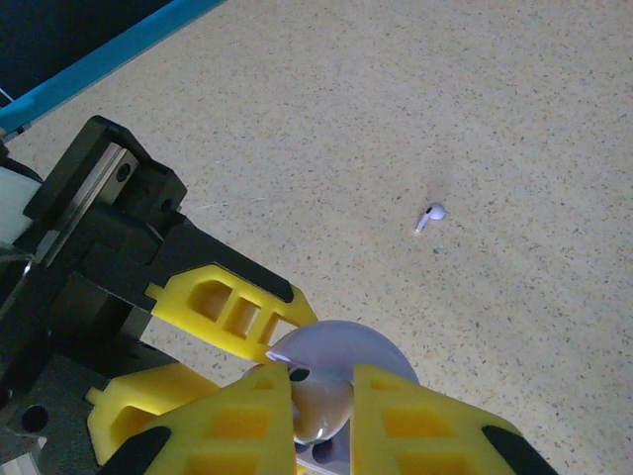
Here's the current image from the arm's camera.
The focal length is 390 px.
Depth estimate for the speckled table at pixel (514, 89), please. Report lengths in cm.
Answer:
42 centimetres
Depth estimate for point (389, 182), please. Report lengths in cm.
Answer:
39 centimetres
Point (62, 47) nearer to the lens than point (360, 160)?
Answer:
no
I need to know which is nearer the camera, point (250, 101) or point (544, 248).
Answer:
point (544, 248)
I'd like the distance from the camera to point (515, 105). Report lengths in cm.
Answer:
41 centimetres
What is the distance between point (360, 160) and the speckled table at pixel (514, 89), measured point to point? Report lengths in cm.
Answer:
19 centimetres
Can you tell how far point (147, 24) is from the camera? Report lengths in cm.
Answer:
56 centimetres
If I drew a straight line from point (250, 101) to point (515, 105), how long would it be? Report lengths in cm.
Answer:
29 centimetres
